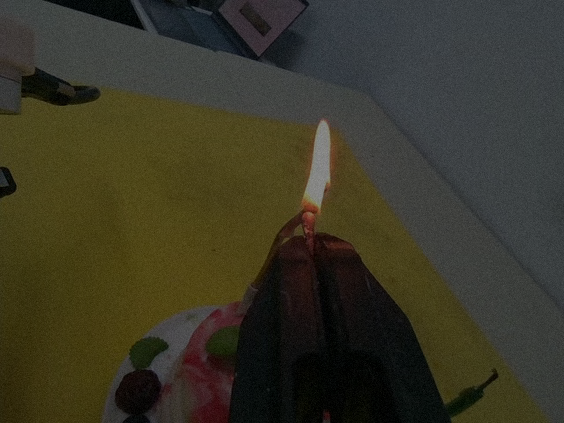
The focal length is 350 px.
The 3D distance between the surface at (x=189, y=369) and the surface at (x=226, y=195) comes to 7.9 in.
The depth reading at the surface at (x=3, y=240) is 7.6 in.
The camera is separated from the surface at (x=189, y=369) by 5.4 in.
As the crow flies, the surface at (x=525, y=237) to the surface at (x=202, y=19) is 39.2 in.
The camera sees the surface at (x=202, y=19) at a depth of 40.0 in.
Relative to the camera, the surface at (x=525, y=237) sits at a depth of 21.7 in.
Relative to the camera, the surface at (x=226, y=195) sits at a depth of 12.6 in.
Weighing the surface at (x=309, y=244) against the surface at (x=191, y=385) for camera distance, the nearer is the surface at (x=309, y=244).
